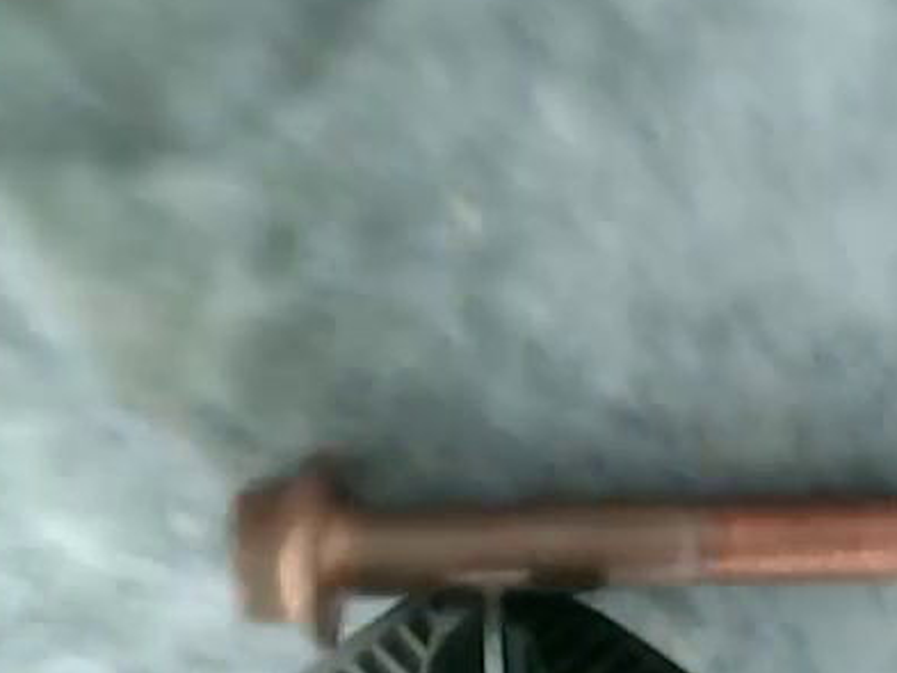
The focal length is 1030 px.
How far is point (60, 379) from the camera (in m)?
0.117
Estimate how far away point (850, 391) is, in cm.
12.2
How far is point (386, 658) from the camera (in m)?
0.105
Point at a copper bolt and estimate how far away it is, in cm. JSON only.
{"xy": [592, 541], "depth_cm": 12.0}
